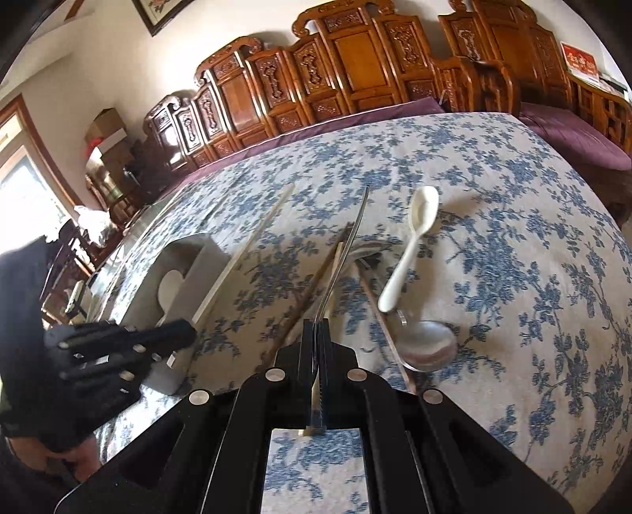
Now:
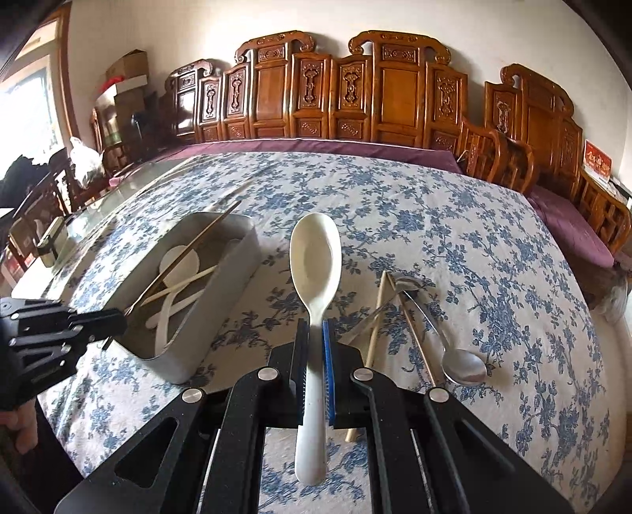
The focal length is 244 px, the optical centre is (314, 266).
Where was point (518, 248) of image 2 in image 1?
[510, 170]
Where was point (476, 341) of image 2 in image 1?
[461, 297]
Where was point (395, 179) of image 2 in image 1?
[362, 142]
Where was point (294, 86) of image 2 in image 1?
[259, 88]
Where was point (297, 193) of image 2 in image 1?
[265, 191]
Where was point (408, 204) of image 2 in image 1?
[374, 163]
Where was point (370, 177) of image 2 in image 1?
[335, 149]
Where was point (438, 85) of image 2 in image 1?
[393, 36]
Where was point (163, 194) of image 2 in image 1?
[159, 232]
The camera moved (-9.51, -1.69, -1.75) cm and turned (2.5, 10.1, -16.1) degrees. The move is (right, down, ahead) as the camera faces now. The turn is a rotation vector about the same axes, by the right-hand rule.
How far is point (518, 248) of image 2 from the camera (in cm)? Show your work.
Same point in image 1: (510, 170)
Lens distortion: too large to triangulate
Depth ≈ 30.7 cm
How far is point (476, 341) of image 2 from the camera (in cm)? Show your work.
Same point in image 1: (461, 297)
Lens distortion: too large to triangulate
Depth ≈ 20.6 cm
